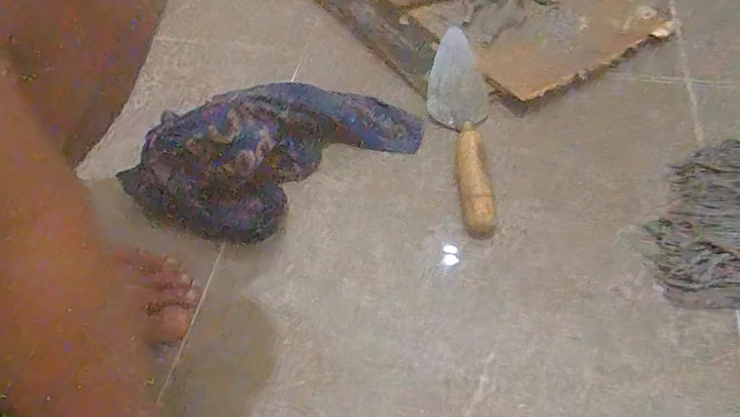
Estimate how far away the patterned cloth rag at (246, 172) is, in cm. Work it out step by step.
Edge pixels: (116, 176), (422, 124)
Real size ≈ 34.0 cm
Size in pixels = sqrt((422 - 116)^2 + (176 - 124)^2) = 310 px
Focal length ≈ 510 px
Depth = focal length * real size / size in pixels = 510 * 34.0 / 310 = 55.9 cm
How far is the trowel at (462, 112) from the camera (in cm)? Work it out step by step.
Edge pixels: (455, 26), (471, 236)
Real size ≈ 24.9 cm
Size in pixels = sqrt((471 - 455)^2 + (236 - 26)^2) = 211 px
Depth = focal length * real size / size in pixels = 510 * 24.9 / 211 = 60.2 cm
